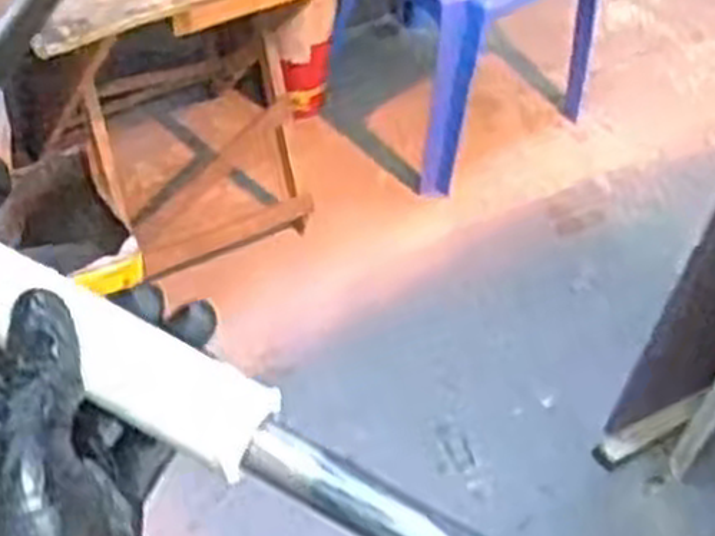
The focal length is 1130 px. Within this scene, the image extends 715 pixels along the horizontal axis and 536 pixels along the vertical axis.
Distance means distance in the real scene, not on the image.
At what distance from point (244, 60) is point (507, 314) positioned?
714mm

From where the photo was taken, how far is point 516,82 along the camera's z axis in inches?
90.31

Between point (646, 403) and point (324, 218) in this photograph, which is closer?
point (646, 403)

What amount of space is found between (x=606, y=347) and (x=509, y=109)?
55.7cm

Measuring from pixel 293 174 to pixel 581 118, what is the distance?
2.008 feet

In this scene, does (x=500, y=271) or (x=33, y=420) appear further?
(x=500, y=271)

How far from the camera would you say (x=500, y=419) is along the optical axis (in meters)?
1.866

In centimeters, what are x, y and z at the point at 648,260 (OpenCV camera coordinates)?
(54.0, -1.7, 221.9)

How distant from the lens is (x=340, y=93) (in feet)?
7.599

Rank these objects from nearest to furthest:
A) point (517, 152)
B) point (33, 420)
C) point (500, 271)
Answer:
point (33, 420) < point (500, 271) < point (517, 152)

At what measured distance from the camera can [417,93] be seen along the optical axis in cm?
231.0

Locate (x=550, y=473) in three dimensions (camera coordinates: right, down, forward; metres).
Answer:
(0.294, 0.317, 1.818)

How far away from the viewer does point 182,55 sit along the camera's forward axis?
2166 mm

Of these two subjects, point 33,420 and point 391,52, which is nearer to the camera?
point 33,420

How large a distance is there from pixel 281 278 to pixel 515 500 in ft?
1.898

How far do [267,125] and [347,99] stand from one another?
0.327 metres

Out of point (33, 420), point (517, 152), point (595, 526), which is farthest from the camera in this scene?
point (517, 152)

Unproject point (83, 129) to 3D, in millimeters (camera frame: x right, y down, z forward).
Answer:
(-451, -229, 1819)

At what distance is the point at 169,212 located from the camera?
2.252 meters

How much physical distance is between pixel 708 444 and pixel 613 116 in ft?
2.449

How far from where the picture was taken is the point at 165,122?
7.228 feet

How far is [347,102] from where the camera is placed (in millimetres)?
2319

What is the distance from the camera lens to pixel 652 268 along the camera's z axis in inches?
86.87
